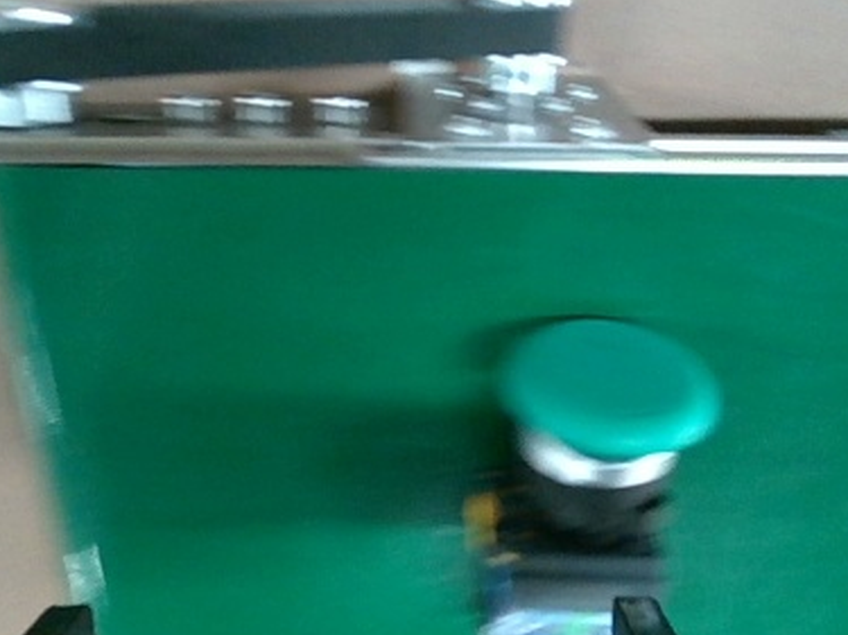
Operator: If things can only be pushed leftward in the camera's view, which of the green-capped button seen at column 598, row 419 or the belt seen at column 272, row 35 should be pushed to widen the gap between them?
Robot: The belt
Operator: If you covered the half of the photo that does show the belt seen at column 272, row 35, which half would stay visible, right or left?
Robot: Right
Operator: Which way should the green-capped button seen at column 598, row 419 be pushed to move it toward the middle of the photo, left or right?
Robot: Left
